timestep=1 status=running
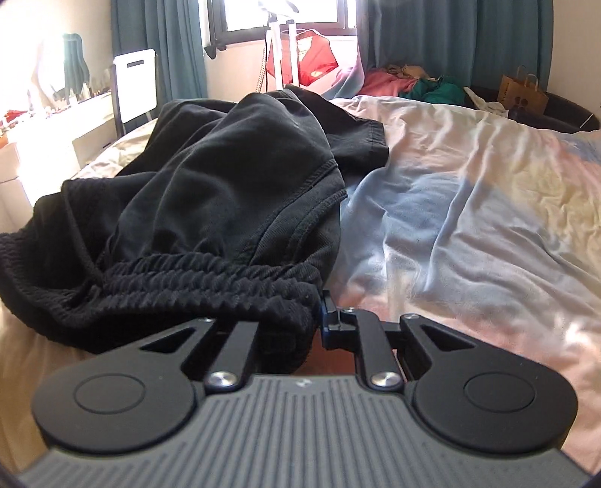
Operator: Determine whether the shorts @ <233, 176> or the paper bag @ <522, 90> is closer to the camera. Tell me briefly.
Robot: The shorts is closer.
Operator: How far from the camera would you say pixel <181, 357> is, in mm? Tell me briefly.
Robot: About 62mm from the camera.
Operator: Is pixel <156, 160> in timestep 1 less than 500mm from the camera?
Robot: yes
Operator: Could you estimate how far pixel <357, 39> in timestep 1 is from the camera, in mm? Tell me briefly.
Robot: Looks like 1136mm.
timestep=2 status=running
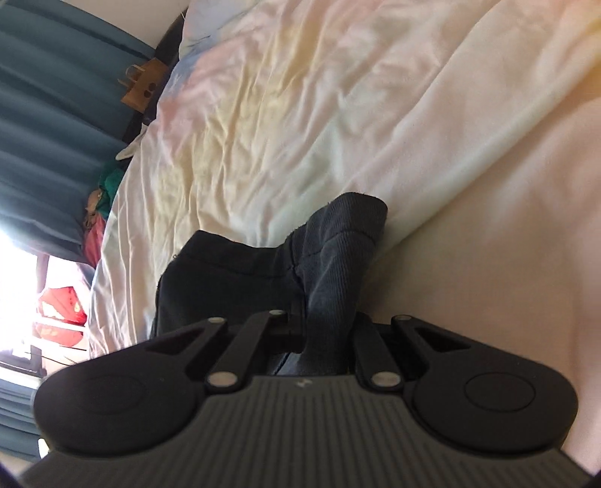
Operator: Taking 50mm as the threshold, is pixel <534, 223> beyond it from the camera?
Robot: yes
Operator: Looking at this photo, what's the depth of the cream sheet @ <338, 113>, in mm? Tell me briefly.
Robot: It's 194mm away.
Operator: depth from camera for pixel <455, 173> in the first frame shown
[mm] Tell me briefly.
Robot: That's 375mm.
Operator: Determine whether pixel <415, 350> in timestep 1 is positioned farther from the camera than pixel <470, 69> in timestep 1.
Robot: no
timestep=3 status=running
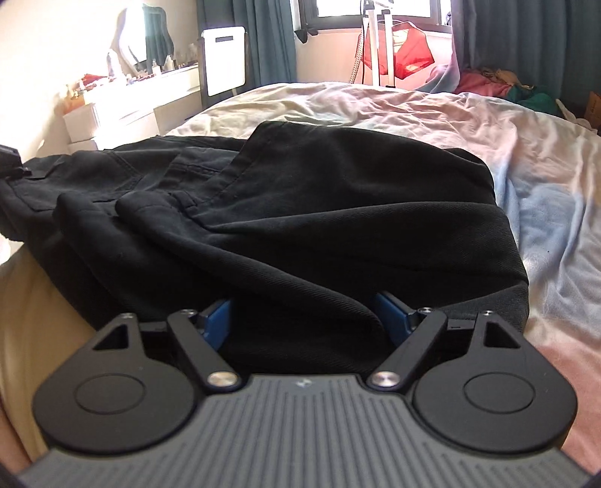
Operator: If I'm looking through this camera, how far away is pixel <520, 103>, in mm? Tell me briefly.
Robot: I'd say 835mm.
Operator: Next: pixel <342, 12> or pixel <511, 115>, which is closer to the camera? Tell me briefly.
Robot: Pixel <511, 115> is closer.
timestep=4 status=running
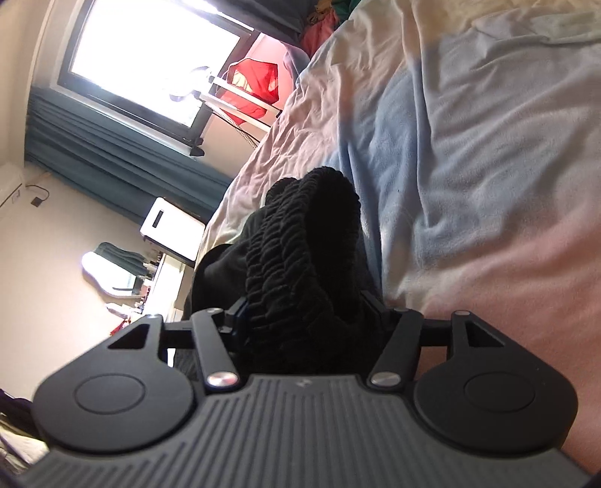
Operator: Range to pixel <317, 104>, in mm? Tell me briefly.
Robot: Roughly 474mm from the viewpoint.
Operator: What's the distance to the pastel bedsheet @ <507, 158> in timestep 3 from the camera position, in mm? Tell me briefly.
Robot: Approximately 303mm.
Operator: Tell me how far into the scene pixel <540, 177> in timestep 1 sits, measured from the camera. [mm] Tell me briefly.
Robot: I'd estimate 393mm.
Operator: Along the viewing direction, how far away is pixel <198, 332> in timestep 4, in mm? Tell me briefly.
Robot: The camera is 80mm from pixel <198, 332> in timestep 4.
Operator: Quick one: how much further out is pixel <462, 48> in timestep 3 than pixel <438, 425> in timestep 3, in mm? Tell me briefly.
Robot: By about 929mm.
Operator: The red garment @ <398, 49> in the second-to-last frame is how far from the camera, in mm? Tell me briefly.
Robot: 1059mm.
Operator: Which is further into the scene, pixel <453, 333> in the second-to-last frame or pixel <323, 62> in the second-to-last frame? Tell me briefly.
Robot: Probably pixel <323, 62> in the second-to-last frame.
